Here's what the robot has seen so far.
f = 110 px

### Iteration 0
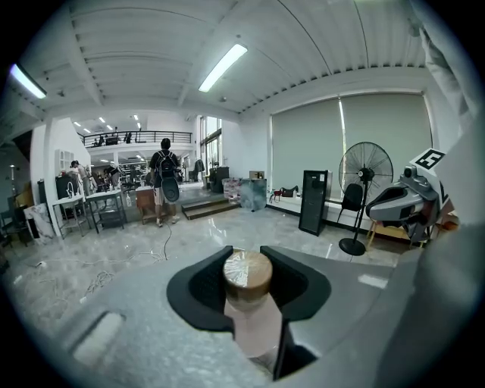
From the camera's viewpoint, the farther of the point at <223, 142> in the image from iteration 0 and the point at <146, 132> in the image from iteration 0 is the point at <146, 132> in the image from iteration 0.

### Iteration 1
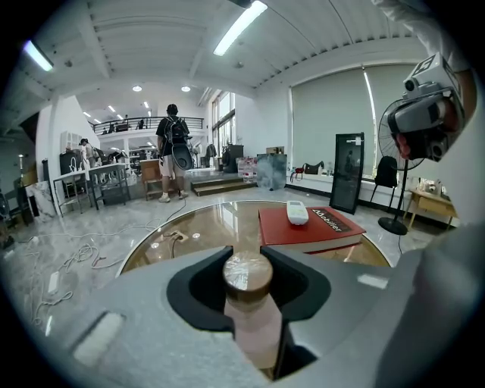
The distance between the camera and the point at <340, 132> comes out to 5 feet.
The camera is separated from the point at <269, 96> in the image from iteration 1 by 8 feet.
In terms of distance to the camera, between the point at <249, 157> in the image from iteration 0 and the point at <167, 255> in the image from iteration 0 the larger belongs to the point at <249, 157> in the image from iteration 0.
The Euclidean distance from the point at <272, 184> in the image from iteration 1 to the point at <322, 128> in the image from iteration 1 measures 5 feet.
